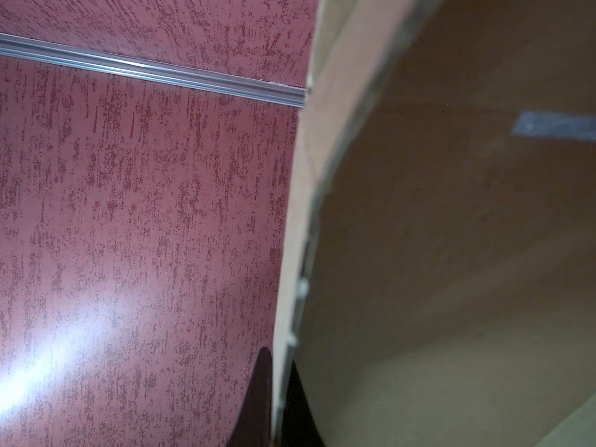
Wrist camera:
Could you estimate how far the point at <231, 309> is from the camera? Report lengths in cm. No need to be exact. 70 cm
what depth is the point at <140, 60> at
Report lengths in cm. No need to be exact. 57 cm
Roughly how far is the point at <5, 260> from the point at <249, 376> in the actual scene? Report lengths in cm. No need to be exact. 69 cm
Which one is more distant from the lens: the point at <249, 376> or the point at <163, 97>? the point at <249, 376>
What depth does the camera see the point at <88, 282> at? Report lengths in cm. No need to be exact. 60 cm
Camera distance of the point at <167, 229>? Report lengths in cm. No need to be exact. 64 cm
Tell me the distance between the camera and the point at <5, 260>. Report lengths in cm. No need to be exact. 54 cm
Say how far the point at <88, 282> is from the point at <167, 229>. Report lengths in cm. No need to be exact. 24 cm
